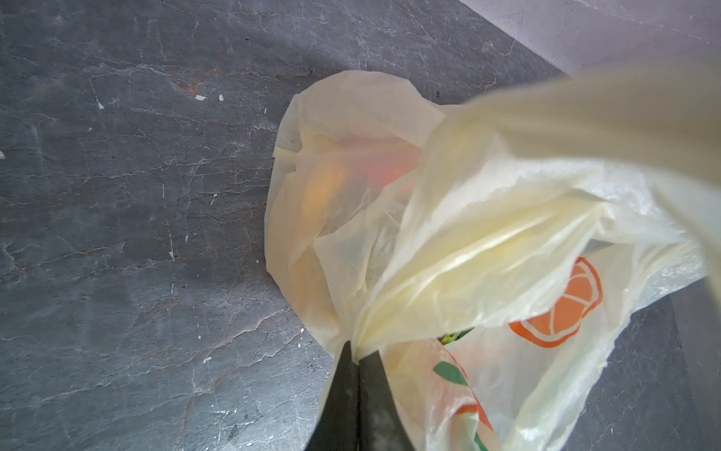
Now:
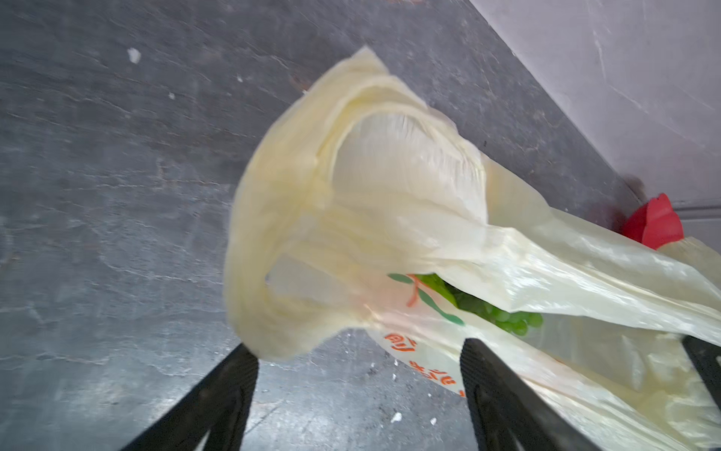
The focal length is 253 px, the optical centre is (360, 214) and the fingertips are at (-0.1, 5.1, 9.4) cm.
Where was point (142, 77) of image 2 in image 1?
out of view
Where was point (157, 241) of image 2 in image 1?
[34, 352]
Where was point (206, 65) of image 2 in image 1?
[45, 102]
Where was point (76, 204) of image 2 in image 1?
out of view
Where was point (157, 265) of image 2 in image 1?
[43, 384]
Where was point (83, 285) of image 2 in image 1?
out of view
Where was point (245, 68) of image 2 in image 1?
[104, 90]
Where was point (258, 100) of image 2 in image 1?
[136, 125]
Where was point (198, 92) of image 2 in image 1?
[41, 139]
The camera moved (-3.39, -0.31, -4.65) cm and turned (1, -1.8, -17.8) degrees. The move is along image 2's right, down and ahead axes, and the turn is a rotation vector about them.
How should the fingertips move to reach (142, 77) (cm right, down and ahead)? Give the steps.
Match in image 1: out of view, so can't triangulate
Estimated depth ≈ 19.0 cm
Right of the camera ≈ -16.5 cm
Down from the camera ≈ -9.6 cm
From the fingertips = (right, down, depth) − fingertips = (-16.5, -9.6, 19.0) − (-0.1, 5.1, 9.4) = (-16.4, -14.7, 9.6) cm
If I closed now, would that point be between the fingertips? no
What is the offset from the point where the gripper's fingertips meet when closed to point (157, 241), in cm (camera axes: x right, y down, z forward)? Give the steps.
Match in image 1: (34, 352)
Lens distortion: small
With the camera's turn undone = (34, 352) rotated by (-1, 1.8, 17.8) degrees = (27, 250)
Shift in x = 27 − 157 = -130 px
Pixels from centre = 27 − 360 = -333 px
Depth = (focal length × move right − pixels from centre × move ahead) ÷ shift = (253 × (-3.39) − (-333) × (-4.65)) ÷ (-130) = (-857.67 − 1548.45) ÷ (-130) = -2406.12 ÷ (-130) = 18.5 cm
Right of the camera ≈ -14.9 cm
Down from the camera ≈ 1.8 cm
From the fingertips = (right, down, depth) − fingertips = (-14.9, 1.8, 18.5) − (-0.1, 5.1, 9.4) = (-14.8, -3.3, 9.1) cm
If I closed now, would that point be between the fingertips? no
